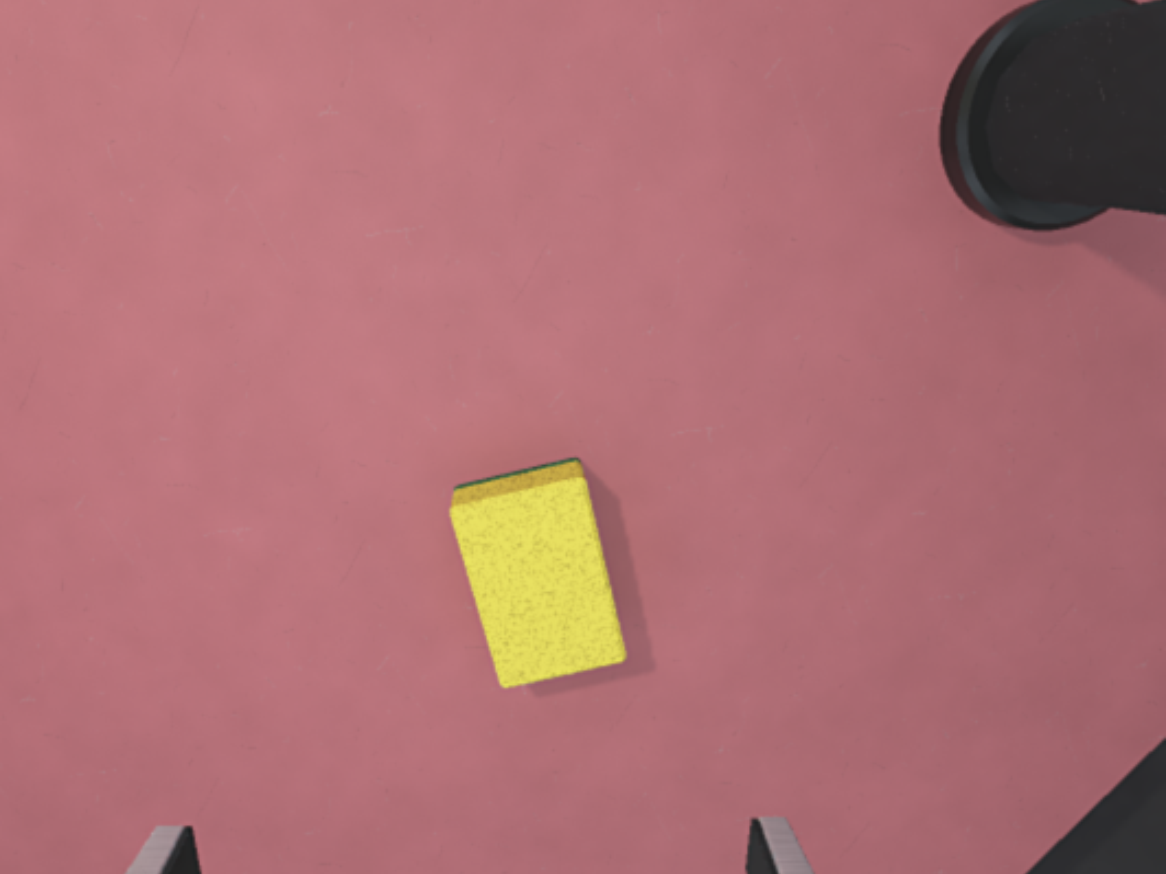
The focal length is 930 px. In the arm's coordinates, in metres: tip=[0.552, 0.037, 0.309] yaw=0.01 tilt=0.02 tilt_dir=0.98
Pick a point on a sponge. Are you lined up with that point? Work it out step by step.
Sponge: at (538, 572)
Going straight down, the gripper lands at: (496, 447)
Offset right in the image ≈ 0.020 m
Offset up in the image ≈ -0.049 m
Image right, in the arm's axes = (cos(yaw), sin(yaw)) = (cos(0.01), sin(0.01)) = (1.000, 0.010)
Image up, in the arm's axes = (-sin(yaw), cos(yaw)) = (-0.010, 1.000)
Move = offset right * image right + offset up * image up = 0.020 * (1.000, 0.010) + (-0.049) * (-0.010, 1.000) = (0.020, -0.049) m
Goal = tip + move = (0.552, 0.037) + (0.020, -0.049) = (0.572, -0.012) m
Distance to move = sqrt(0.020^2 + (-0.049)^2) = 0.053 m
Lined up (within 0.02 m)? 0.053 >= 0.02, so no
